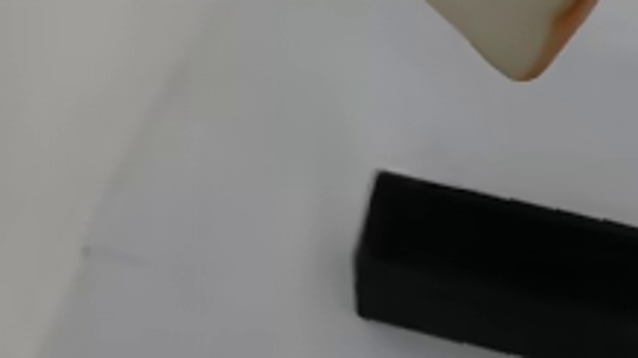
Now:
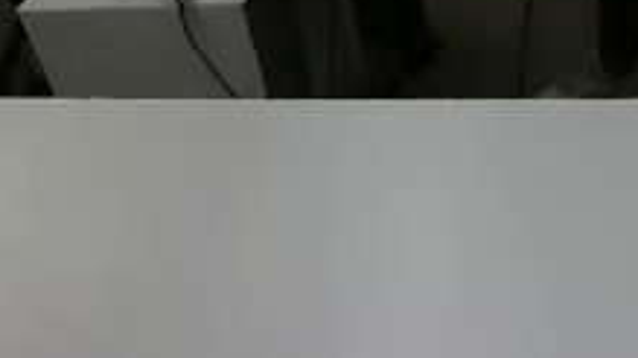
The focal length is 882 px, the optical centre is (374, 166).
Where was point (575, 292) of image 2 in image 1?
out of view
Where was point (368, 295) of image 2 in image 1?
out of view
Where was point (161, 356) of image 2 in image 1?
out of view
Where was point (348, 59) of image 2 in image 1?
out of view
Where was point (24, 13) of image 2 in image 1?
out of view
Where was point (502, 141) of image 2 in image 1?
out of view
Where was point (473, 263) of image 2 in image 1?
out of view
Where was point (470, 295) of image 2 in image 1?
out of view
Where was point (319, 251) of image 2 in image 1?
out of view
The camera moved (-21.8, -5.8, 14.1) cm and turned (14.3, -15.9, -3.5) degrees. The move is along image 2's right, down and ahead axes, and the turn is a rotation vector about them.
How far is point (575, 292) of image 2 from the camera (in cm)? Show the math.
In image 1: out of view, so can't triangulate
Depth by eye ≈ 42.1 cm
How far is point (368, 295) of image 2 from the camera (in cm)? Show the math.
In image 1: out of view, so can't triangulate
Depth by eye ≈ 43.8 cm
